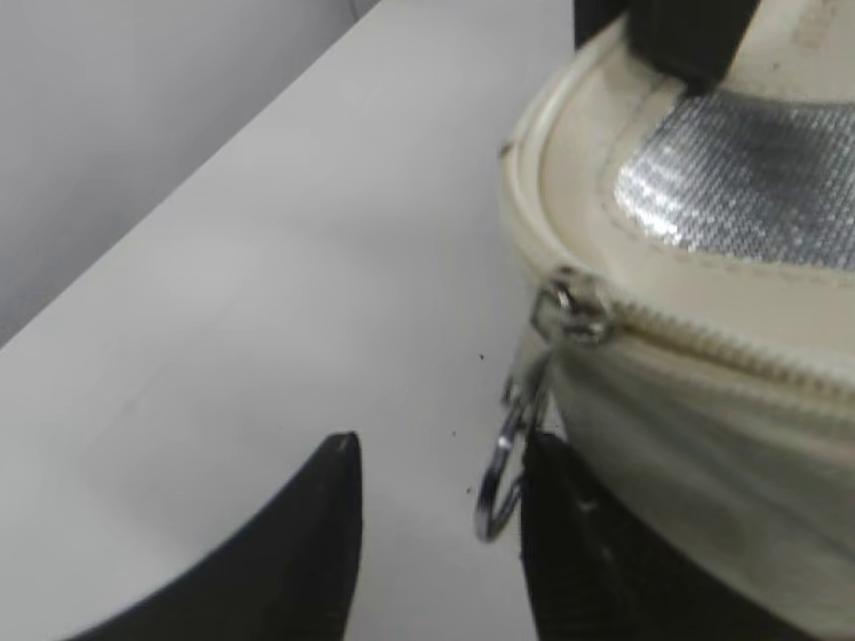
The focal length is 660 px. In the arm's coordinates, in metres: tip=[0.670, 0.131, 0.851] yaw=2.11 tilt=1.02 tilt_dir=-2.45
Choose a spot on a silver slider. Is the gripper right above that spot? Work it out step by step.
Silver slider: pixel (575, 305)
Where the gripper would land: (513, 602)
Error right in the image ≈ 0.027 m
Error up in the image ≈ 0.008 m
Image right, in the arm's axes = (cos(yaw), sin(yaw)) = (cos(2.11), sin(2.11)) = (-0.513, 0.858)
Image up, in the arm's axes = (-sin(yaw), cos(yaw)) = (-0.858, -0.513)
Move = error right × image right + error up × image up = 0.027 × (-0.513, 0.858) + 0.008 × (-0.858, -0.513) = (-0.021, 0.019) m
Goal = tip + move = (0.670, 0.131) + (-0.021, 0.019) = (0.649, 0.150) m
Length of the move = √((-0.021)² + 0.019²) = 0.028 m
Lined up (within 0.02 m)? 0.028 ≥ 0.02, so no
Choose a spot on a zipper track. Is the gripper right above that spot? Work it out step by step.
Zipper track: pixel (722, 345)
Where the gripper would land: (513, 602)
Error right in the image ≈ 0.043 m
Error up in the image ≈ -0.001 m
Image right, in the arm's axes = (cos(yaw), sin(yaw)) = (cos(2.11), sin(2.11)) = (-0.513, 0.858)
Image up, in the arm's axes = (-sin(yaw), cos(yaw)) = (-0.858, -0.513)
Move = error right × image right + error up × image up = 0.043 × (-0.513, 0.858) + (-0.001) × (-0.858, -0.513) = (-0.021, 0.037) m
Goal = tip + move = (0.670, 0.131) + (-0.021, 0.037) = (0.649, 0.168) m
Length of the move = √((-0.021)² + 0.037²) = 0.043 m
Lined up (within 0.02 m)? 0.043 ≥ 0.02, so no
